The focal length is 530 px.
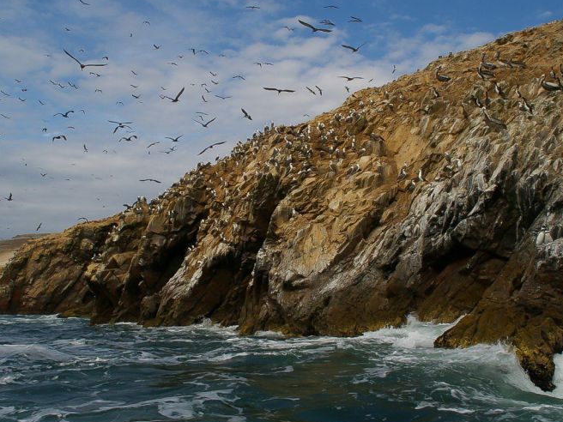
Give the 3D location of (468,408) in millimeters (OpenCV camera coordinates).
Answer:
(3486, 3688, 10154)

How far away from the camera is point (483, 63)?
21380 mm

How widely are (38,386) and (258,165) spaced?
65.8 feet

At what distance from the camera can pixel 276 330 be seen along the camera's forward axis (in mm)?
22176

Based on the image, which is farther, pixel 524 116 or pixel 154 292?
pixel 154 292

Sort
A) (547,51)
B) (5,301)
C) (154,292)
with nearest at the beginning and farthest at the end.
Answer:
(547,51)
(154,292)
(5,301)

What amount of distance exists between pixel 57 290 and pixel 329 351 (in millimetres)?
34744

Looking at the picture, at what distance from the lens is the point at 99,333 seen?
88.0 ft

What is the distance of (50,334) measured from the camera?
26.7 metres

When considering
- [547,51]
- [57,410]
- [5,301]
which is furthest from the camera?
[5,301]

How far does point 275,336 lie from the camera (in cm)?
2132

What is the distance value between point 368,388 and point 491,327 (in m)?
4.39

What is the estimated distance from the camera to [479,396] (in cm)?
1084

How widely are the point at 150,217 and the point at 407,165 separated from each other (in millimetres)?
19759

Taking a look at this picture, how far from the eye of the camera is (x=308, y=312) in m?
21.1

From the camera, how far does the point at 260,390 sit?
492 inches

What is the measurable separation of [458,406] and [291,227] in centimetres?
1439

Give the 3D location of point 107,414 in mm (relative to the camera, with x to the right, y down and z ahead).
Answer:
(-3522, 4119, 10900)

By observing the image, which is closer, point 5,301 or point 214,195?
point 214,195

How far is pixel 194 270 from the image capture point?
28336mm

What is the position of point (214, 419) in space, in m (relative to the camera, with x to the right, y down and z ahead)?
(-1.27, 3.98, 10.32)

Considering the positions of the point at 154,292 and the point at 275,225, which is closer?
the point at 275,225

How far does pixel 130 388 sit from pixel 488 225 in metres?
12.1
